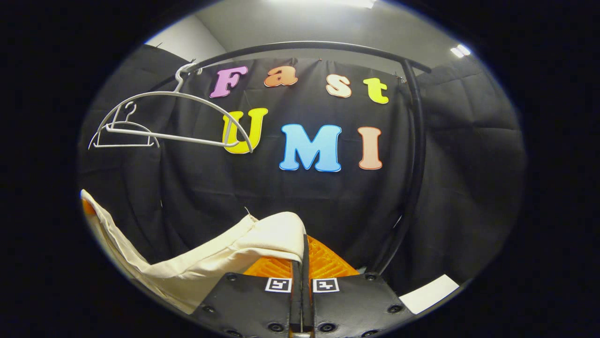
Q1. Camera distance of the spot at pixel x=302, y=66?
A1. 91.0 cm.

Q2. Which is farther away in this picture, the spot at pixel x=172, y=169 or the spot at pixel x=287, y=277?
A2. The spot at pixel x=172, y=169.

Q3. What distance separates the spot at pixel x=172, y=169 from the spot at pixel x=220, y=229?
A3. 61.5 cm.

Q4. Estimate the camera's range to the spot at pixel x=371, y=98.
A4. 87.8 cm.

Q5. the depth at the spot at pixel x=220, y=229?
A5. 86.8 cm.

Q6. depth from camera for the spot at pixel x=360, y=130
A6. 89.3 cm.

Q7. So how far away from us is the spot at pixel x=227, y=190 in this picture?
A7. 87.8 cm.

